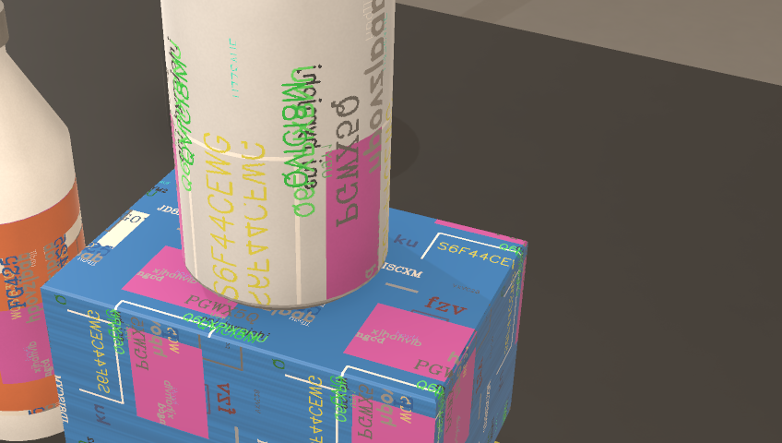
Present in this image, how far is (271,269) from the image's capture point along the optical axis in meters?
0.349

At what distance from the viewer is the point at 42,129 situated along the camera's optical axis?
0.473 meters

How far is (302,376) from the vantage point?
1.132ft

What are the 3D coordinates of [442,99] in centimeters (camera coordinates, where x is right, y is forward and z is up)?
(3.5, 81.8, 8.4)

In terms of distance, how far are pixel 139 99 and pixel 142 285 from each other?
0.456m

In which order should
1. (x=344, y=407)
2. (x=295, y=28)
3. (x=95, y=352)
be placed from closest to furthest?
(x=295, y=28), (x=344, y=407), (x=95, y=352)

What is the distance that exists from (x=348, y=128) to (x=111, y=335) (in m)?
0.103

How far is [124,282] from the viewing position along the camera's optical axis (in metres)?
0.372

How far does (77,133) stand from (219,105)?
1.537 feet

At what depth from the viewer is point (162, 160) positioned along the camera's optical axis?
0.739 meters

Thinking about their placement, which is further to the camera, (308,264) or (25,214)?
(25,214)

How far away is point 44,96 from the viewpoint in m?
0.806

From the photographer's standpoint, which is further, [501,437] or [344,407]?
[501,437]

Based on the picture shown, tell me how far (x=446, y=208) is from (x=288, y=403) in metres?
0.359

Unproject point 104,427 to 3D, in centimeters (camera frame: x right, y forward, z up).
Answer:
(-9.5, 39.4, -6.8)

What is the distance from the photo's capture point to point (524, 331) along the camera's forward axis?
0.605 metres

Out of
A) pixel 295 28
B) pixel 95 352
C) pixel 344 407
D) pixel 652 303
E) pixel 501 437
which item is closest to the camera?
pixel 295 28

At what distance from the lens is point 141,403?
380 mm

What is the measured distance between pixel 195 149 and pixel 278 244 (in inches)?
1.41

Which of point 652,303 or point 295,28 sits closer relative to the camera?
point 295,28

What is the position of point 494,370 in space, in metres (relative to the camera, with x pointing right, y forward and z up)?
(0.034, 0.396, -0.049)

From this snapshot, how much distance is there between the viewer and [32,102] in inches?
18.56

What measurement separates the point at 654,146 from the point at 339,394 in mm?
476
